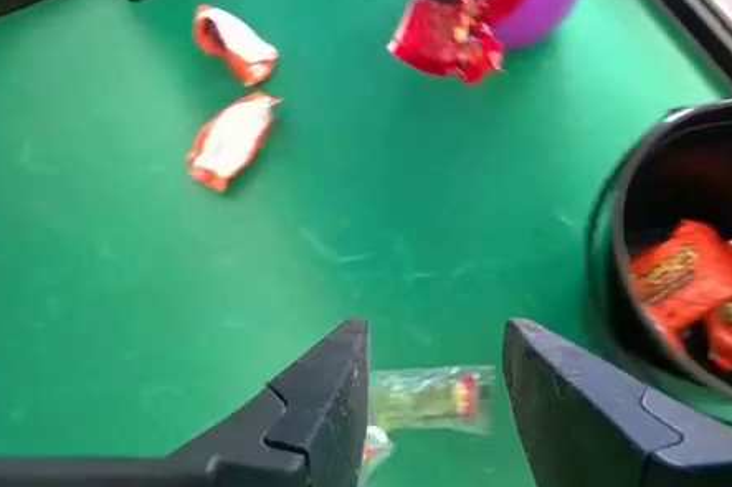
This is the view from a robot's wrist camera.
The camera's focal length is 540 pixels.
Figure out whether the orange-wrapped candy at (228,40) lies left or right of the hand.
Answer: left
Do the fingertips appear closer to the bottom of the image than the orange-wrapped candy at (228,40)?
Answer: yes
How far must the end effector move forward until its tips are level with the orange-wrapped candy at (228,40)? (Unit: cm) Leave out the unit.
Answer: 32.9
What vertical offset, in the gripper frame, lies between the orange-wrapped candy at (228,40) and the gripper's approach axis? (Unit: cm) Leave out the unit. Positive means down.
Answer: -6.6
